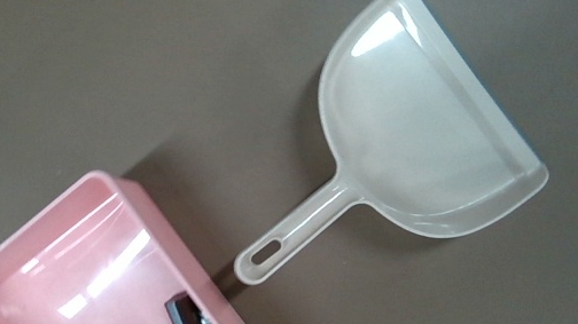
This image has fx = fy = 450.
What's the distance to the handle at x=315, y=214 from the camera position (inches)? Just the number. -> 17.5
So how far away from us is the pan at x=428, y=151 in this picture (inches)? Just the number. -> 17.0
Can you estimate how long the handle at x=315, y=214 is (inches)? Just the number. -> 5.6
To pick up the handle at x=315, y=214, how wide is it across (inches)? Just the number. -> 1.3
